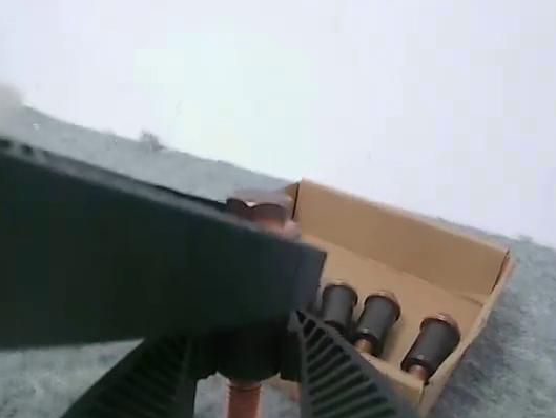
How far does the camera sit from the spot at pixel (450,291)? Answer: 0.313 metres
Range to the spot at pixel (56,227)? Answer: 0.066 metres
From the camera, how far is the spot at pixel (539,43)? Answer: 0.354 metres
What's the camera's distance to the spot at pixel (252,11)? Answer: 0.448 metres
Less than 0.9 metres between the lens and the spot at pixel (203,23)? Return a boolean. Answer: true
